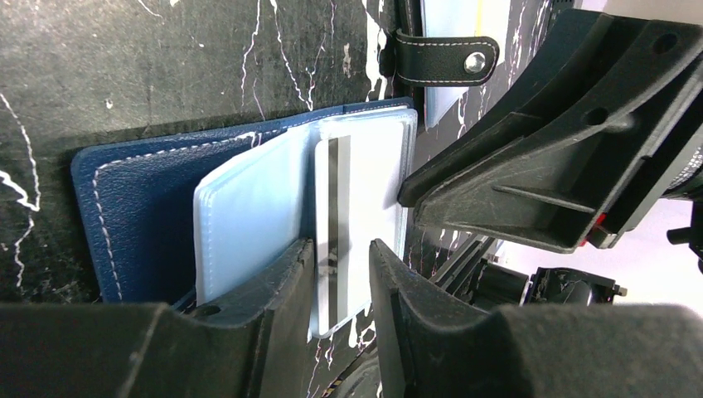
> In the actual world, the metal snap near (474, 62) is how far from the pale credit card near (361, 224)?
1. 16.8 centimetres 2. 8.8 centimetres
2.
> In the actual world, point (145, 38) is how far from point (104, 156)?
2.9 centimetres
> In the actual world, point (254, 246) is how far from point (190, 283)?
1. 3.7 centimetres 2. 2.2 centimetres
2.
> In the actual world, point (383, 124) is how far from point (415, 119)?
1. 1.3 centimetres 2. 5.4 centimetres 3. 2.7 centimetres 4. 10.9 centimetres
3.
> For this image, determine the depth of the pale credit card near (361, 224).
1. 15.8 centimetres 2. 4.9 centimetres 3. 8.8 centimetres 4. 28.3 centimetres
1.
